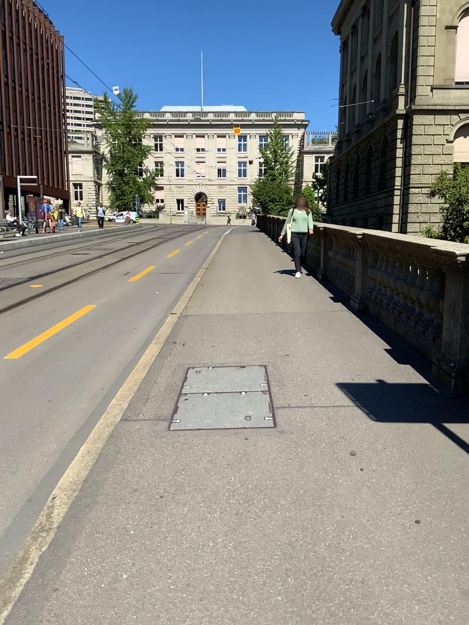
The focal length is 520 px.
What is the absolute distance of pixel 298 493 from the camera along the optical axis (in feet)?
8.50

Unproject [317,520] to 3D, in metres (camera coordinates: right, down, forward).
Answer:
(0.37, 0.95, 2.36)

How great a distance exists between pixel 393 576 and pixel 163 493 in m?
1.16

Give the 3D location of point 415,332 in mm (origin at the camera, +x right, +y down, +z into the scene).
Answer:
(1713, 204, 4949)

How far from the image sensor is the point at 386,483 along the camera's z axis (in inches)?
104

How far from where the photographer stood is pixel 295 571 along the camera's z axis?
6.66ft

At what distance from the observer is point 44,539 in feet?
7.52

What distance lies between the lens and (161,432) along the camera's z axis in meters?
3.37

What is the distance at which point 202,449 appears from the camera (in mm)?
3107

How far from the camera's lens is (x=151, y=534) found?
2.29 metres

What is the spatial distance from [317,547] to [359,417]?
1.47 meters

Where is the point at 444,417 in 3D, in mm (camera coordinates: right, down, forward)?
(1394, 713, 3463)

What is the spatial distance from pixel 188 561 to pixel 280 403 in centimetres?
181

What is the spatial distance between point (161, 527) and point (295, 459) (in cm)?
92

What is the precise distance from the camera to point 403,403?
149 inches

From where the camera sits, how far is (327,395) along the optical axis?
3951mm
